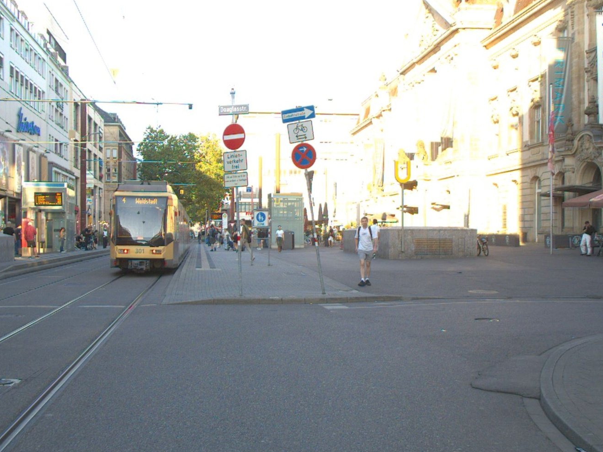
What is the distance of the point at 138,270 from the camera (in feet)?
86.9

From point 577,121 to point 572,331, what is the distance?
1571 inches

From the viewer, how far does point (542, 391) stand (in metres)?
7.27

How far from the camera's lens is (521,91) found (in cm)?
5778

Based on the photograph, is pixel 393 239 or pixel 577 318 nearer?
pixel 577 318

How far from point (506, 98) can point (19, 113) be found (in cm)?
4056

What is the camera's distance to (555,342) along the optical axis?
10.6m

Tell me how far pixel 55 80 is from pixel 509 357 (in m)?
76.1

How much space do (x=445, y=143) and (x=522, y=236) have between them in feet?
49.4

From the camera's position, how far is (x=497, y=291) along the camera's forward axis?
64.2 feet

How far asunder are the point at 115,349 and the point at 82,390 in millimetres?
2653

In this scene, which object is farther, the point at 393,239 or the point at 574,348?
the point at 393,239

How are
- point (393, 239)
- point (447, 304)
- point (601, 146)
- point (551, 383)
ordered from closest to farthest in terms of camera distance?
point (551, 383), point (447, 304), point (393, 239), point (601, 146)

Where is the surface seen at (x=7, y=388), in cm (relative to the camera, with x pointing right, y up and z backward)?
(-298, -157, -739)

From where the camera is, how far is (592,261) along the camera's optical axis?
31.9m

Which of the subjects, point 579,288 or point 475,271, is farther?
point 475,271

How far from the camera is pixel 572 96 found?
48.8 metres

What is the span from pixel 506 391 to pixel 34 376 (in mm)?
4981

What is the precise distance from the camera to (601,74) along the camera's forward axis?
141ft

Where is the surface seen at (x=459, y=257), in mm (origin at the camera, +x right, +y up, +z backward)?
(7416, -1418, -35212)

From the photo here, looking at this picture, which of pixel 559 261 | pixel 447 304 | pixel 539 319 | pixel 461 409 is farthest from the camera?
pixel 559 261

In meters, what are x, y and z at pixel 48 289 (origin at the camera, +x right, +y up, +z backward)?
(-7.05, -1.70, -20.43)

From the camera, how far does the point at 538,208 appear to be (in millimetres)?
55686
